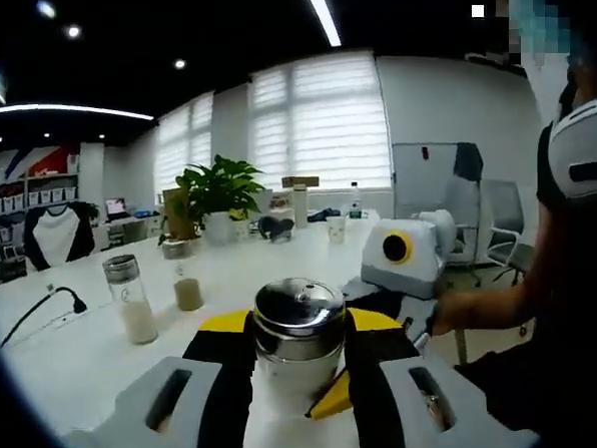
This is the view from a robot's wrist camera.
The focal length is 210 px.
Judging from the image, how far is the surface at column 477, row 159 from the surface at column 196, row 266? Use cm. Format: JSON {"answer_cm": 225.9}
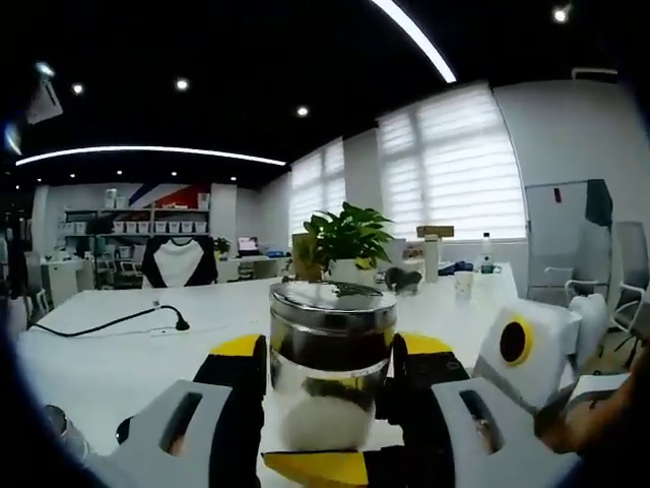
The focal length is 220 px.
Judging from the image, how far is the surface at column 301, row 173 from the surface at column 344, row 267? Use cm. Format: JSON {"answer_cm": 357.7}
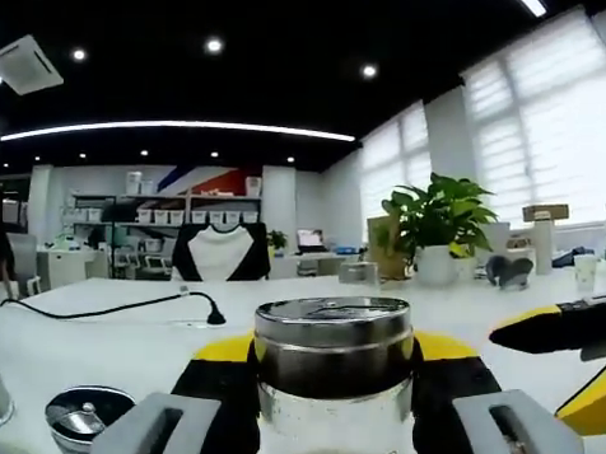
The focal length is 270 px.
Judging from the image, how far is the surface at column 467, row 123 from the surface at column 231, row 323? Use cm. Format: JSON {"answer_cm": 279.2}
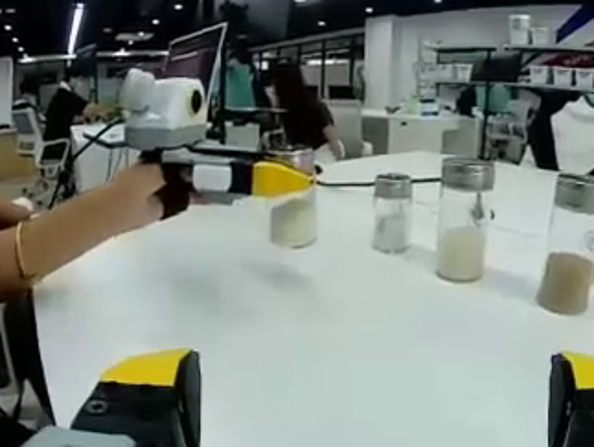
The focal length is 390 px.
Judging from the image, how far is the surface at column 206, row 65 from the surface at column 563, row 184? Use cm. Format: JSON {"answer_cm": 81.7}
